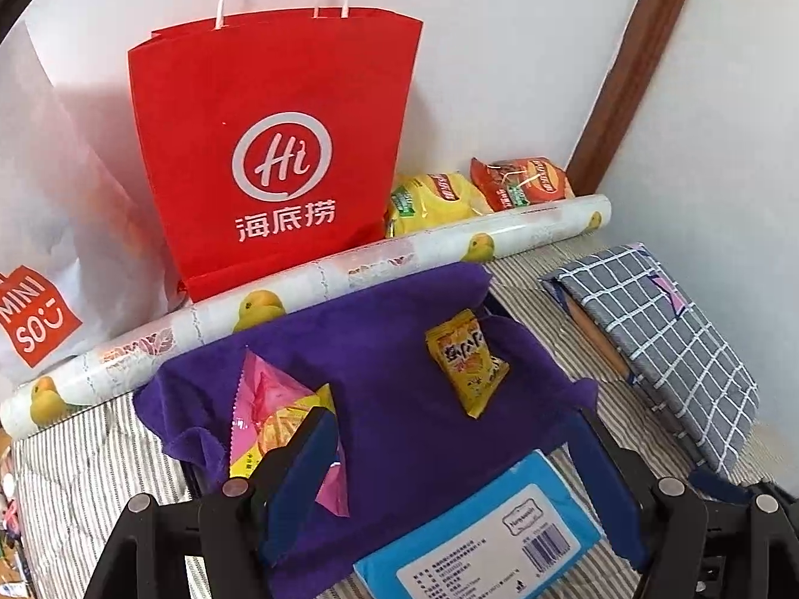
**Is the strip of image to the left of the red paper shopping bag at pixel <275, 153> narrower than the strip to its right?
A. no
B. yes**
B

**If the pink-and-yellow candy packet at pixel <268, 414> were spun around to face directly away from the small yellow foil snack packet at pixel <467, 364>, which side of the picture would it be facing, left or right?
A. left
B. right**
A

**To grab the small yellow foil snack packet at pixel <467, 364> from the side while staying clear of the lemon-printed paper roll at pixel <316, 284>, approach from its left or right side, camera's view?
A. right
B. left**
A

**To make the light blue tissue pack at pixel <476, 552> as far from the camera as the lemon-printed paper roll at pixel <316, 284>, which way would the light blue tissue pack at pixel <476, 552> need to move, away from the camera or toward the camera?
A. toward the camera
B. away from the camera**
B

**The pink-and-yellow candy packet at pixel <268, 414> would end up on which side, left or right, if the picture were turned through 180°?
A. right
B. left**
A

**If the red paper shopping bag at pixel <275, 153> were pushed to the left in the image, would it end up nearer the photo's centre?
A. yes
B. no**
B

